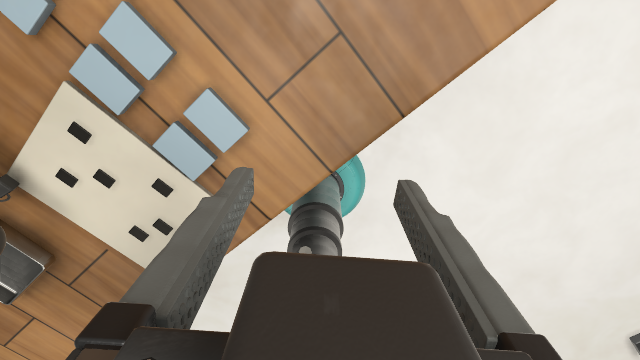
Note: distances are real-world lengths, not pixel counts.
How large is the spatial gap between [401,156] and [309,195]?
734 millimetres

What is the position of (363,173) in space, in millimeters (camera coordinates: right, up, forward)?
(161, 24, 1089)

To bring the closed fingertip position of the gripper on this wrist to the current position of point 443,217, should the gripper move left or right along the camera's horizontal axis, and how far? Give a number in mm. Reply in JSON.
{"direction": "right", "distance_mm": 51}

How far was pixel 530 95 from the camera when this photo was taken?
130.9cm

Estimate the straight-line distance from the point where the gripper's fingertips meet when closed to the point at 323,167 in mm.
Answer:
275

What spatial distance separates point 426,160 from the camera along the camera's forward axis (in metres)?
1.443

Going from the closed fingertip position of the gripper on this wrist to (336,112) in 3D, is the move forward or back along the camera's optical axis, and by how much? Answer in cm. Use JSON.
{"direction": "forward", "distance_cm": 24.0}

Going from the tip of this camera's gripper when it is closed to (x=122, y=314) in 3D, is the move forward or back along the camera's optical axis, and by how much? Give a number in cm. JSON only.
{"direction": "back", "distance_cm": 9.9}

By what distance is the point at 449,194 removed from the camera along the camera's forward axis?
151.8 centimetres

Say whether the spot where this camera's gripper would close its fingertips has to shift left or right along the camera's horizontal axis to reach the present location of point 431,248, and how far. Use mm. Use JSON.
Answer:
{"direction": "right", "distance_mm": 40}

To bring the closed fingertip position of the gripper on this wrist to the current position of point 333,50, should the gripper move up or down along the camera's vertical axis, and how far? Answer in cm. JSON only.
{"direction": "up", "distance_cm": 17.0}

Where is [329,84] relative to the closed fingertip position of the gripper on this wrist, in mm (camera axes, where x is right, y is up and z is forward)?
(10, 132, 224)

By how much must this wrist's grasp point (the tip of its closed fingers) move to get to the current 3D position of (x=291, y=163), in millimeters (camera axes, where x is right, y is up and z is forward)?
(-46, 29, 272)

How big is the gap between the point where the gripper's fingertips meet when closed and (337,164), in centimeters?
27.5

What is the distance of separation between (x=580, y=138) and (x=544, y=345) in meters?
1.779

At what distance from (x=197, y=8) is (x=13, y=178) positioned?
1.272 feet

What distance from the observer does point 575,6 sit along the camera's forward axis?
1167 mm

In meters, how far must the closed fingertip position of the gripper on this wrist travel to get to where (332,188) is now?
0.775

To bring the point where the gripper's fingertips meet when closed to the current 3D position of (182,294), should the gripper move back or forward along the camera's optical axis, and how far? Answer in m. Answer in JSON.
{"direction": "back", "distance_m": 0.087}

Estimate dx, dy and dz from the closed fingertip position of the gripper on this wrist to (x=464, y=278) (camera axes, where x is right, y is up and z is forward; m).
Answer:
(0.044, -0.028, -0.074)
